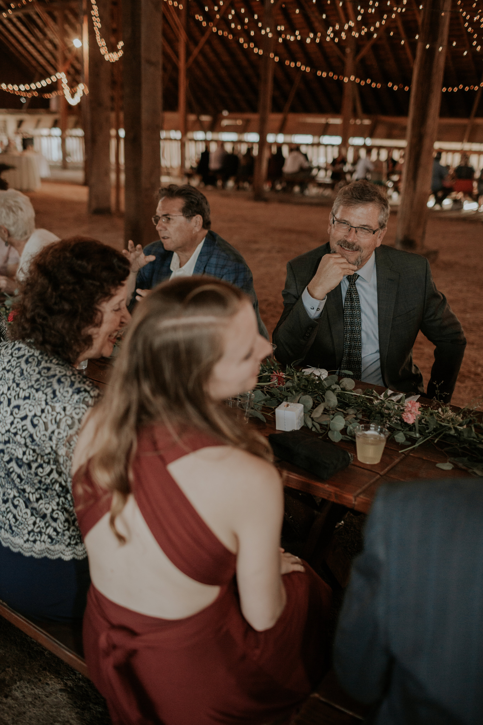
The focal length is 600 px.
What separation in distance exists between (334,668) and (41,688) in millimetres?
1113

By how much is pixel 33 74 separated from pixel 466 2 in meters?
17.1

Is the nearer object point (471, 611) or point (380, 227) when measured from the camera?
point (471, 611)

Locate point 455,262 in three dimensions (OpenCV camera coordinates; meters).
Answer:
(2.82, -1.31, 7.89)

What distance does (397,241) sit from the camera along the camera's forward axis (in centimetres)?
765

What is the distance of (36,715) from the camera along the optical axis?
65.6 inches

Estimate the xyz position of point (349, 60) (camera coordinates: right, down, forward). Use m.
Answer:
(2.45, -6.86, 13.65)

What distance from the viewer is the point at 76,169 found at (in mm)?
20688

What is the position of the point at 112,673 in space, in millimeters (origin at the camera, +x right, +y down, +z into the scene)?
(-247, 595, 1147)

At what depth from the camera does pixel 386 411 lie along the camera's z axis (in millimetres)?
1833

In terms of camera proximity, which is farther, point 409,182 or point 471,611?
point 409,182

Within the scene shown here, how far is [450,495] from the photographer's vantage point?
33.9 inches

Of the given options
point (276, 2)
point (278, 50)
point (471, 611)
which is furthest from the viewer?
point (278, 50)

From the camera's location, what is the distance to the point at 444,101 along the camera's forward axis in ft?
58.6

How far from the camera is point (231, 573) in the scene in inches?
43.6

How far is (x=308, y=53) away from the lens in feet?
55.3

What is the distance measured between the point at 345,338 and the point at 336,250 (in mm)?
369

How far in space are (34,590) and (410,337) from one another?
1752mm

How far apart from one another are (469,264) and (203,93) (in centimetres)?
1581

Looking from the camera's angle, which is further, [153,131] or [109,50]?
[109,50]

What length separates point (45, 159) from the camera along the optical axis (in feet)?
57.8

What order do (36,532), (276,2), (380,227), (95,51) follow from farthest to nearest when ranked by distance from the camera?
(276,2) > (95,51) > (380,227) > (36,532)

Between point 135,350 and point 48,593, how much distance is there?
804mm
